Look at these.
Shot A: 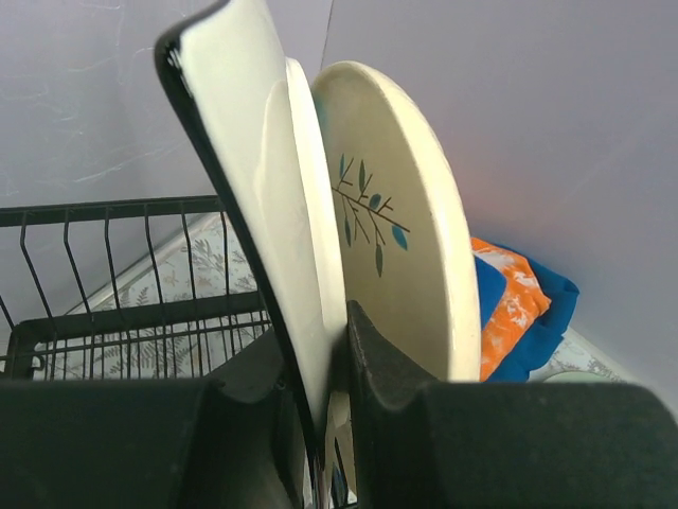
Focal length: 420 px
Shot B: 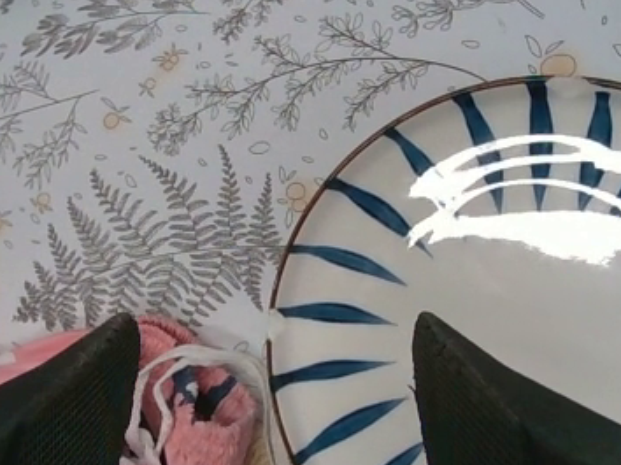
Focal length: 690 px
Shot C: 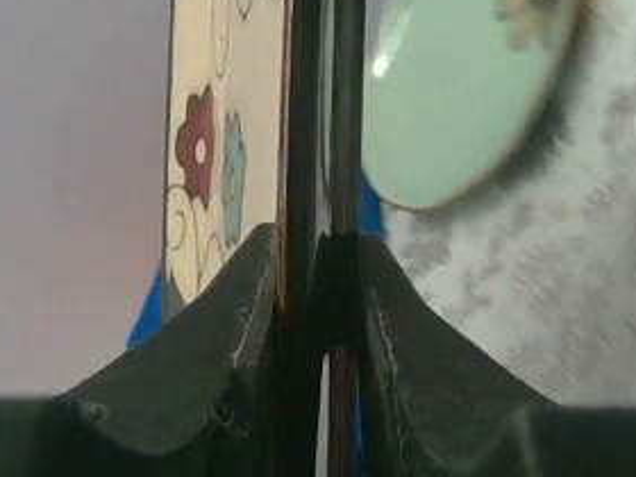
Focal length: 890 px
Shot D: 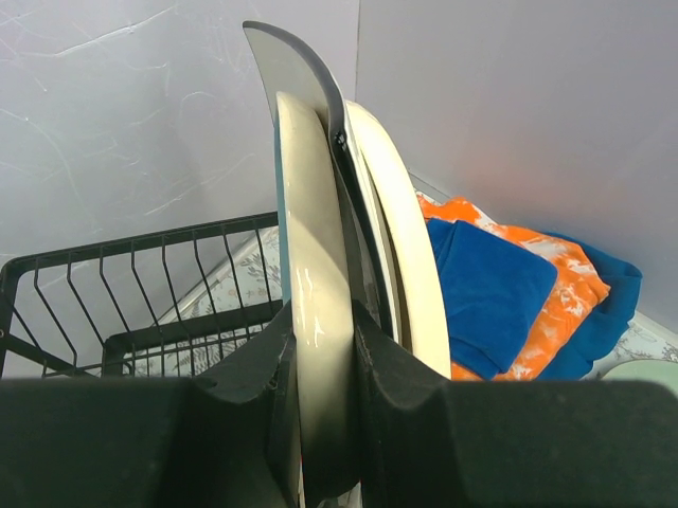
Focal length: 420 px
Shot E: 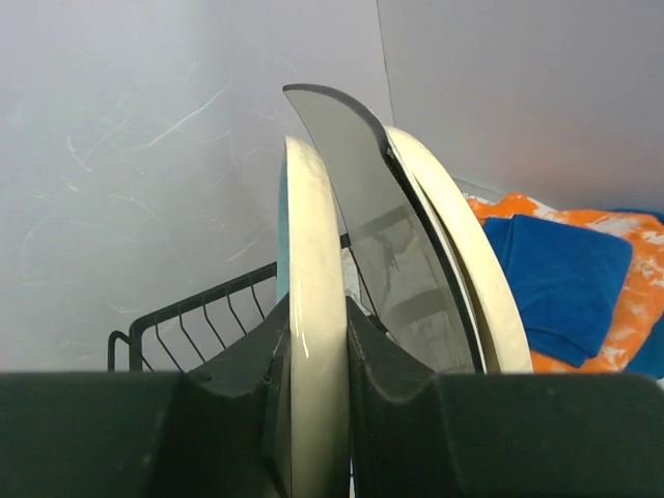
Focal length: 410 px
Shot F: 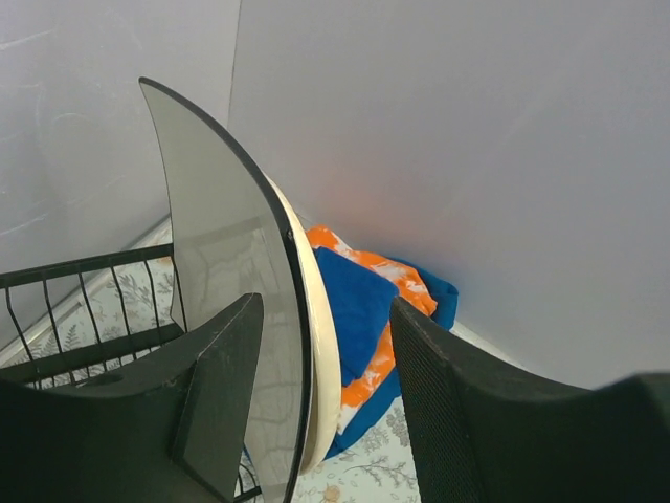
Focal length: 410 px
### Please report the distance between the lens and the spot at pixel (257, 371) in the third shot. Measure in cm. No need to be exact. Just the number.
9

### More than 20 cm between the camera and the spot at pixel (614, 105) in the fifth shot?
yes

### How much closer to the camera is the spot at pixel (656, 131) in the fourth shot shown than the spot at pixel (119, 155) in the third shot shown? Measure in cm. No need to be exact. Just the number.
31

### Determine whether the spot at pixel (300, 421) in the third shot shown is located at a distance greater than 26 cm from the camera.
no

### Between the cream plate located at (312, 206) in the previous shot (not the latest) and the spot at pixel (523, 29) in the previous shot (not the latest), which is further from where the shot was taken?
spot at pixel (523, 29) in the previous shot (not the latest)

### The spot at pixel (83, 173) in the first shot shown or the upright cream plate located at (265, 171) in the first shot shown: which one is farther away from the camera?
spot at pixel (83, 173) in the first shot shown

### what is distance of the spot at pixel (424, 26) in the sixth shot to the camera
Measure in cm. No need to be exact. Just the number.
45

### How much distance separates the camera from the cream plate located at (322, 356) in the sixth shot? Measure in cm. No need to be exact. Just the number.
18

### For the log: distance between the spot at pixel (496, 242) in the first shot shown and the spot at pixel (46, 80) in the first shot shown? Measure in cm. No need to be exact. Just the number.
55

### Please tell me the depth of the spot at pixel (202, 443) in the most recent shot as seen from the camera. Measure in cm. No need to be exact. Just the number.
8

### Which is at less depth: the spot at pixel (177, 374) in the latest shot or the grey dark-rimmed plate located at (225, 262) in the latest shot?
spot at pixel (177, 374) in the latest shot

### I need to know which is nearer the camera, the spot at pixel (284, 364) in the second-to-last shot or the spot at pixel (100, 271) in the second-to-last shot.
spot at pixel (284, 364) in the second-to-last shot

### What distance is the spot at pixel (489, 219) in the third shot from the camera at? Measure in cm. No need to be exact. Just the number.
49

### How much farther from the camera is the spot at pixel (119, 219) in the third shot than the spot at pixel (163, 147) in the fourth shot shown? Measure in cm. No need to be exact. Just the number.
34

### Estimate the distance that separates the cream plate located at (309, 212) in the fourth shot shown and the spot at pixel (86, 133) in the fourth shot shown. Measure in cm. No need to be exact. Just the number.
32

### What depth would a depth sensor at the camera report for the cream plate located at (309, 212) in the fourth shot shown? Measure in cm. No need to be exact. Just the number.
12

